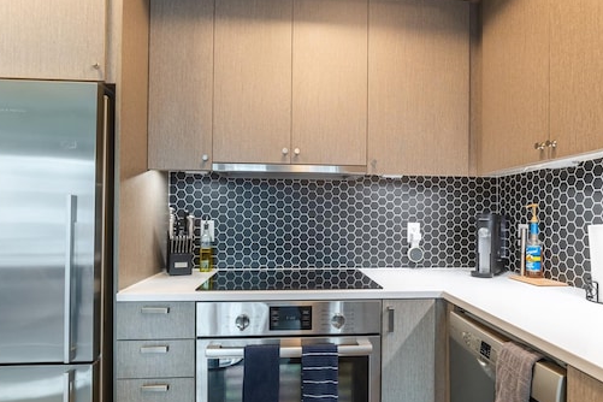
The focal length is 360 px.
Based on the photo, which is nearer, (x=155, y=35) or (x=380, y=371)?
(x=380, y=371)

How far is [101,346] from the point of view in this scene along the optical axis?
140 centimetres

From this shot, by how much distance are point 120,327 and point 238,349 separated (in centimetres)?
48

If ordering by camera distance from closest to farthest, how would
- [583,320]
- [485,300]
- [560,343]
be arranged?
[560,343] < [583,320] < [485,300]

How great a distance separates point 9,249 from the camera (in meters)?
1.34

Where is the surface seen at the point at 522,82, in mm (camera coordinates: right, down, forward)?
(944, -502, 1532)

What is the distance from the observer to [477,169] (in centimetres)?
191

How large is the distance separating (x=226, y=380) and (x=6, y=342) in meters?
0.82

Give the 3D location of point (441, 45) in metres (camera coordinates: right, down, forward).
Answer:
(0.74, -0.82, 1.92)

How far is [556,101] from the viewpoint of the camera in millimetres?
1333

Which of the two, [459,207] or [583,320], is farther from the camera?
[459,207]

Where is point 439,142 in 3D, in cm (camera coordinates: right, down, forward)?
(74, -31, 192)

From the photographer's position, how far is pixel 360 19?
190 cm

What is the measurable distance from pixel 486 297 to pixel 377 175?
860 millimetres

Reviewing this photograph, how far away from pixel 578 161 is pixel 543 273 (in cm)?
58

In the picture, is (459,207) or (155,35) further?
(459,207)

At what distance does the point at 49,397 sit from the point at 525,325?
1.65 m

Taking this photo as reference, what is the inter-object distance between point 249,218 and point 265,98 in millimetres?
686

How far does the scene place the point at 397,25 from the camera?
1909mm

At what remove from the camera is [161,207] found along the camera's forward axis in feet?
6.46

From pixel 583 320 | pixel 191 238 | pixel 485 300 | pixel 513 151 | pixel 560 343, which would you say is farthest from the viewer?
pixel 191 238

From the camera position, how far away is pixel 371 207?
2.17 metres

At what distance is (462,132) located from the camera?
1931mm
